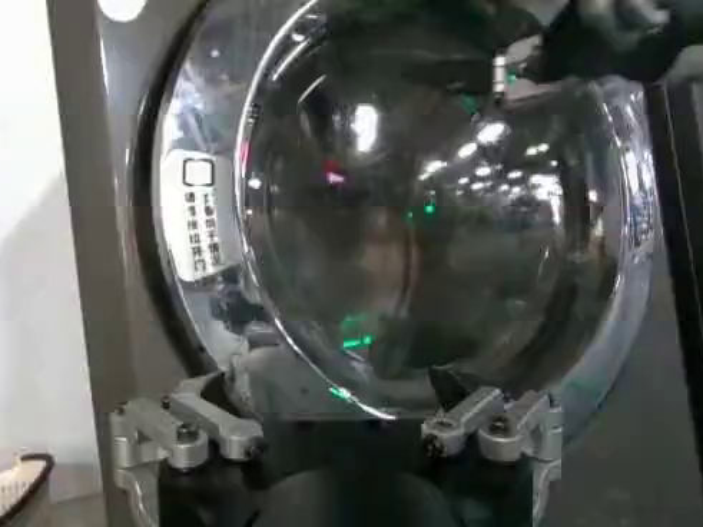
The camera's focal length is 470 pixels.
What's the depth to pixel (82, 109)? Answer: Around 39.2 centimetres.
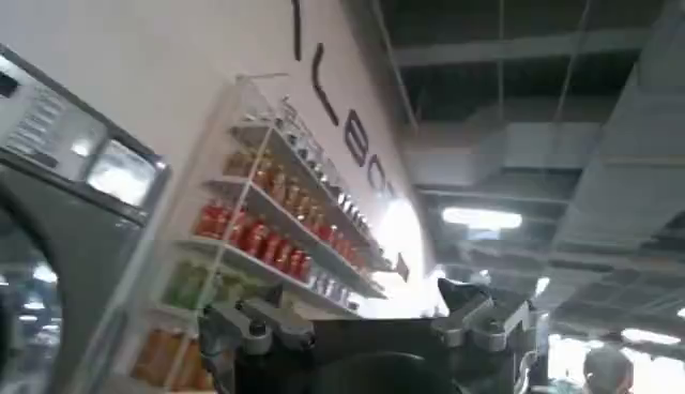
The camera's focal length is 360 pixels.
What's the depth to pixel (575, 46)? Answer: Around 295.7 centimetres.
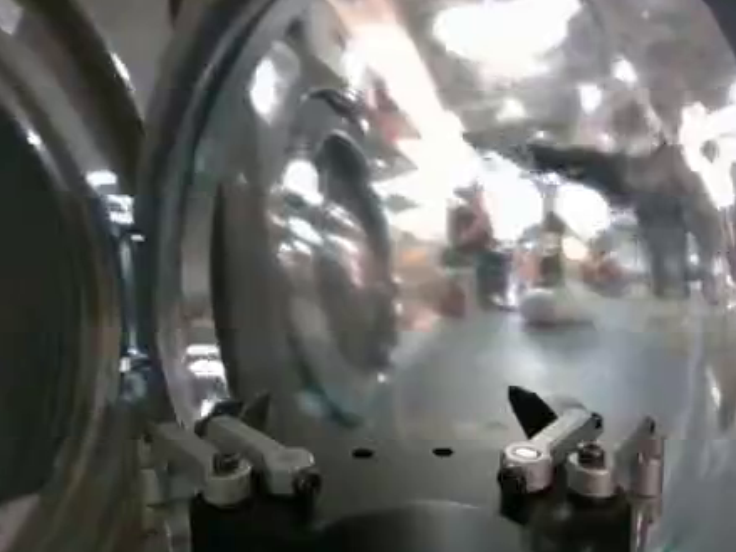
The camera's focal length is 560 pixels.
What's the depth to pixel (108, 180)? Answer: Around 45.0 centimetres.
